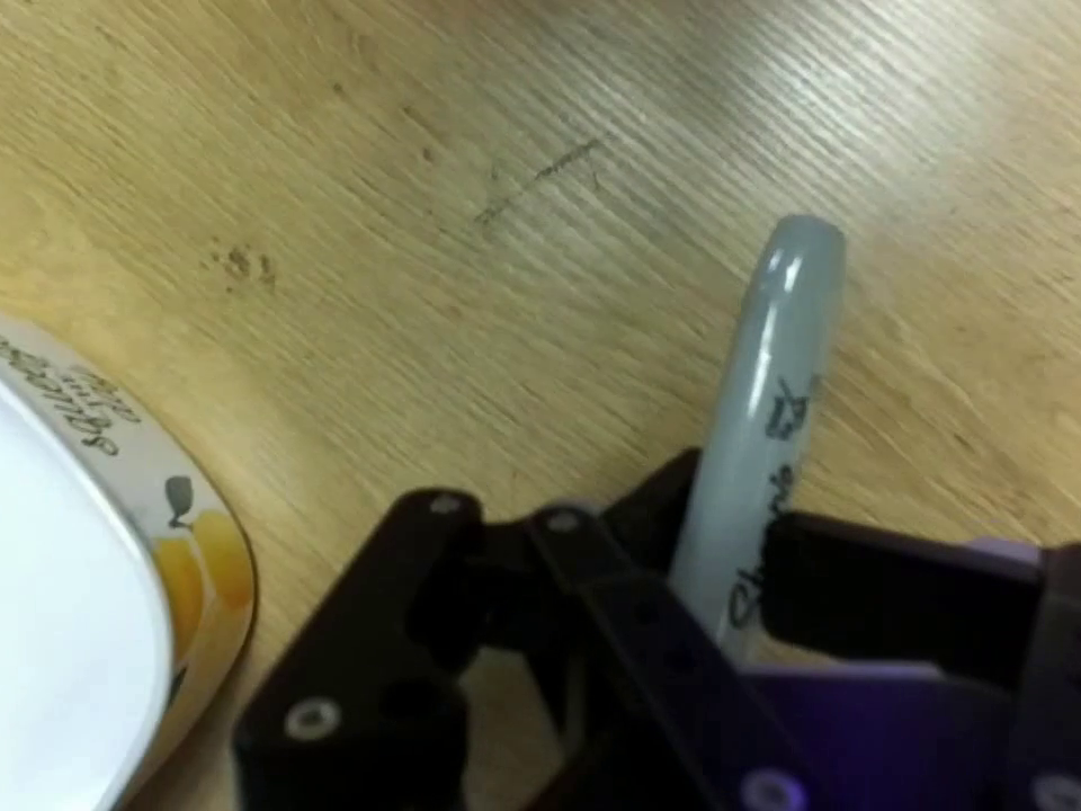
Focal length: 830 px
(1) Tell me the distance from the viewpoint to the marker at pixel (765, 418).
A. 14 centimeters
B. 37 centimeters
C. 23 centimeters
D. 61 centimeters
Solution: A
